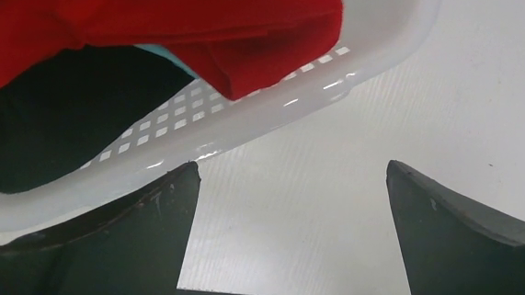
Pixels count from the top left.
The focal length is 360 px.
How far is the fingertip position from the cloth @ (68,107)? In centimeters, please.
10.7 cm

